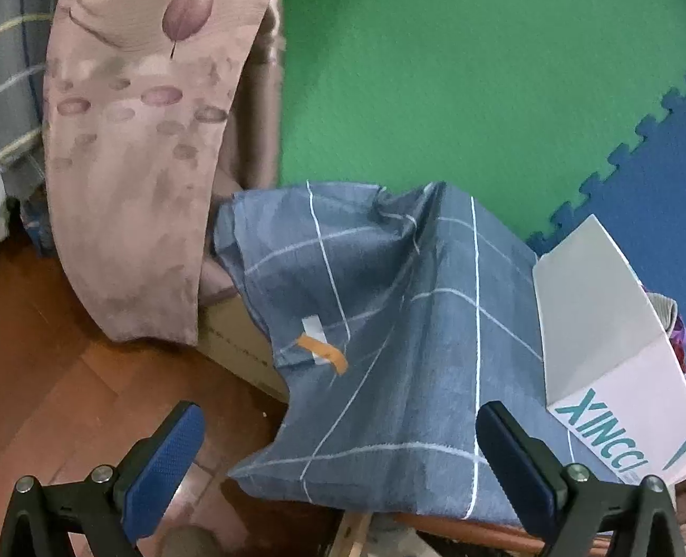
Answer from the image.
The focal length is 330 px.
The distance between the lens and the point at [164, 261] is 16.3 in.
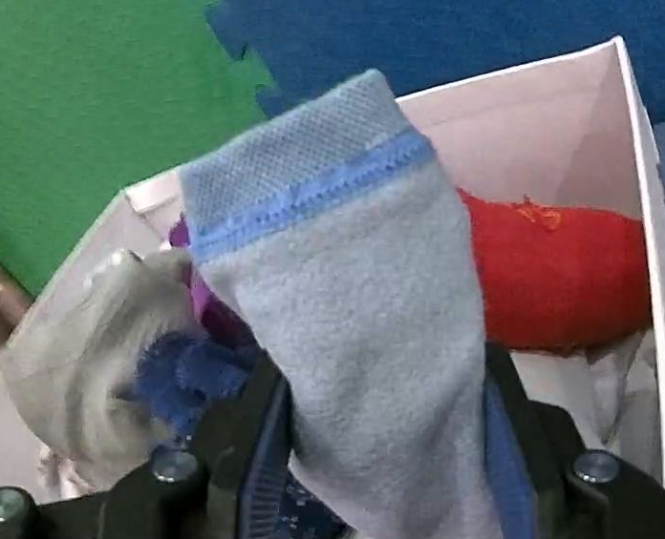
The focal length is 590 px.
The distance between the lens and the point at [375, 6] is 13.6 in.
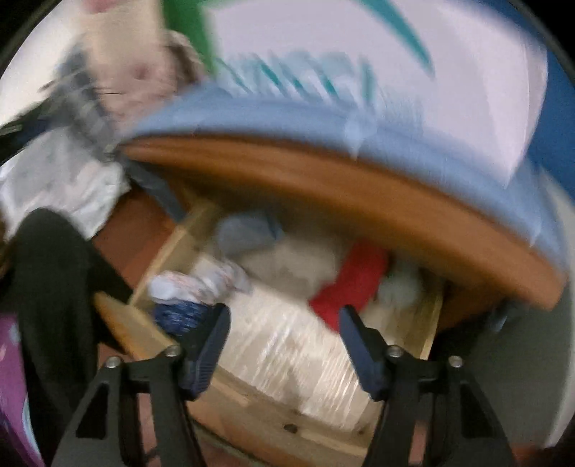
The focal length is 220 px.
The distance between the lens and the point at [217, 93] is 9.1 in.
